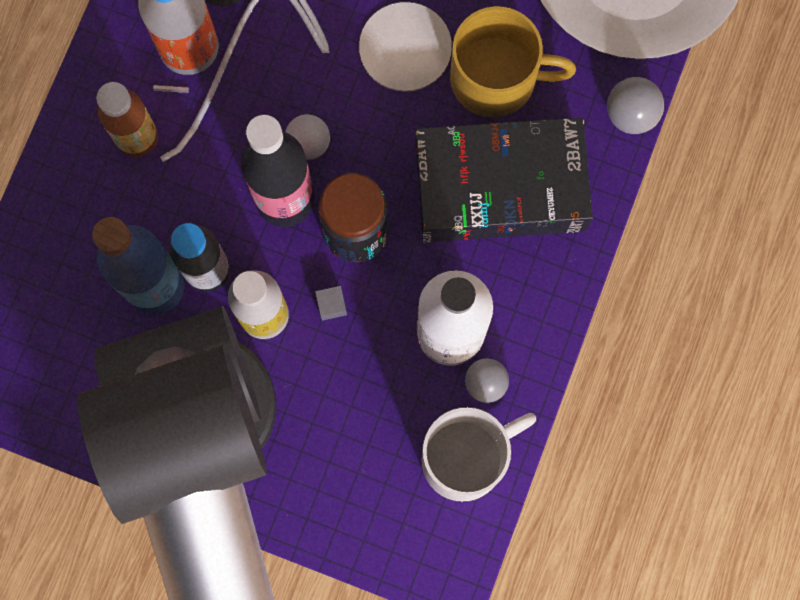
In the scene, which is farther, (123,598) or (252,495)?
(123,598)

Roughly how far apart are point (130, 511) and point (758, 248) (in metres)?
1.460

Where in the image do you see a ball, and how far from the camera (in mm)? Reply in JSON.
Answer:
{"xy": [310, 135], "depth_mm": 1471}

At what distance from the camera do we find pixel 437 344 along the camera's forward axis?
1364 mm

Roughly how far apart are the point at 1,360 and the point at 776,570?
1.272 metres

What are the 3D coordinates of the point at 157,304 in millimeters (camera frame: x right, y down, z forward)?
(-235, 4, 1437)

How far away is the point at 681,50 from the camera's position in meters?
1.510

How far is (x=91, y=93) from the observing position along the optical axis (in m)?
1.525

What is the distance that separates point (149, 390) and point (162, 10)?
1.484 ft

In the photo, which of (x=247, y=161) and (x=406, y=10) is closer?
(x=247, y=161)

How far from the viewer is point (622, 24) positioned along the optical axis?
1.531 m

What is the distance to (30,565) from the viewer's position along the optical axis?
7.336 ft

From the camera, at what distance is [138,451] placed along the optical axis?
3.527 ft

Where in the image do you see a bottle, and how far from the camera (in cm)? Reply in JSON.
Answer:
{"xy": [126, 120], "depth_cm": 141.4}

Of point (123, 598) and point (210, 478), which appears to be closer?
point (210, 478)

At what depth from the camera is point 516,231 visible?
1475 mm

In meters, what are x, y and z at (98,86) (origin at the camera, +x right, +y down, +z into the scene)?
(-0.310, -0.219, 1.527)

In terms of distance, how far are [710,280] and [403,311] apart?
0.958 meters

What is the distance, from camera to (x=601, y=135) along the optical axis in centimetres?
151.6
